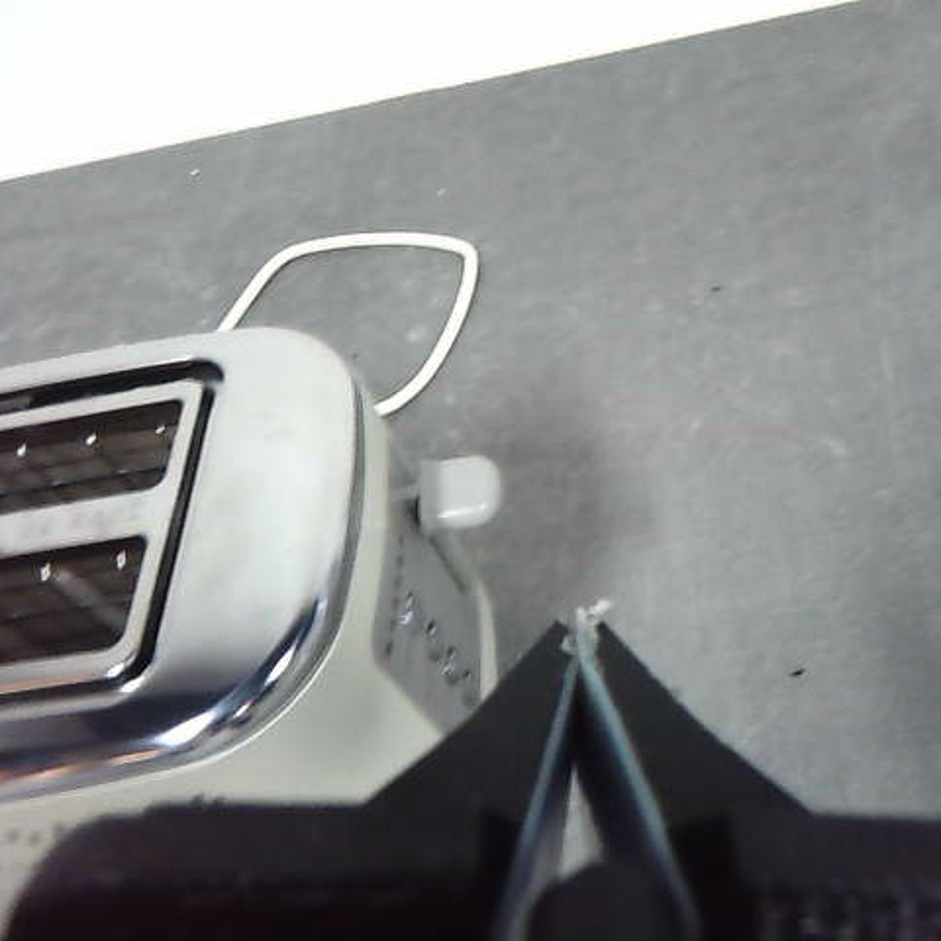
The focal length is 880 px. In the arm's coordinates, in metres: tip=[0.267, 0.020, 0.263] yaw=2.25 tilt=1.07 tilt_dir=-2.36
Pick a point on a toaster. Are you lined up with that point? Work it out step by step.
Toaster: at (149, 532)
Going straight down, the gripper lands: below the picture
Gap right in the picture ≈ -0.140 m
Gap up in the picture ≈ 0.081 m
Picture right, in the arm's axes = (cos(yaw), sin(yaw)) = (cos(2.25), sin(2.25)) = (-0.628, 0.778)
Picture up, in the arm's axes = (-sin(yaw), cos(yaw)) = (-0.778, -0.628)
Move = gap right × picture right + gap up × picture up = -0.140 × (-0.628, 0.778) + 0.081 × (-0.778, -0.628) = (0.025, -0.160) m
Goal = tip + move = (0.267, 0.020) + (0.025, -0.160) = (0.292, -0.140) m
Distance to move = √(0.025² + (-0.160)²) = 0.162 m
Lined up (within 0.02 m)? 0.162 ≥ 0.02, so no
